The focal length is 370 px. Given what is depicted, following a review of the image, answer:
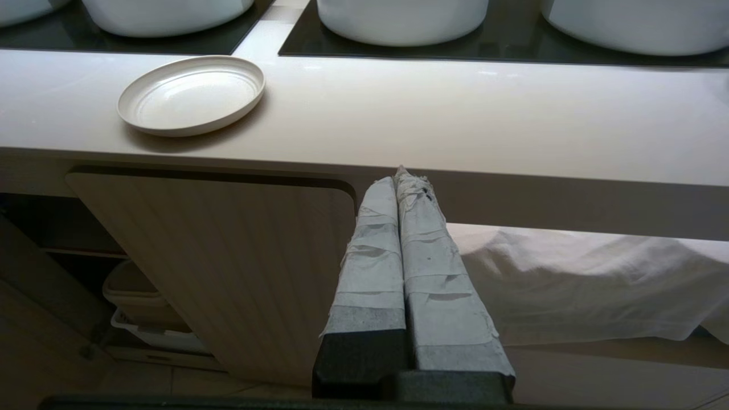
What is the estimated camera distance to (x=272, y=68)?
1.914ft

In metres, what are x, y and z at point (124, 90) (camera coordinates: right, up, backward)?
(-0.336, 0.161, -0.499)

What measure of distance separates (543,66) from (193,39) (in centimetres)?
60.8

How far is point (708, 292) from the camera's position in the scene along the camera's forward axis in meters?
0.66

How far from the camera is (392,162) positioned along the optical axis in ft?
1.37

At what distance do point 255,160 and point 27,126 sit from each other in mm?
335

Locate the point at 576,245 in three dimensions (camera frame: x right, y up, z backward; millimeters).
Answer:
(405, -75, -703)

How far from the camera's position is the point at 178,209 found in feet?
1.68

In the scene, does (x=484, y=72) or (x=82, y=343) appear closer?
(x=484, y=72)

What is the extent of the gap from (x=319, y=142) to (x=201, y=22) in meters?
0.42

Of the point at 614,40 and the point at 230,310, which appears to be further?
the point at 230,310

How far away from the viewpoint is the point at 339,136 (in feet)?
1.49

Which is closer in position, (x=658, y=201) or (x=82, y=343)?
(x=658, y=201)

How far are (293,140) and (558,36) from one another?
0.52 meters

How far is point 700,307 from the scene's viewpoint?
0.68 metres

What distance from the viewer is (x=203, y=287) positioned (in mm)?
681

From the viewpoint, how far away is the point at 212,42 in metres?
0.66
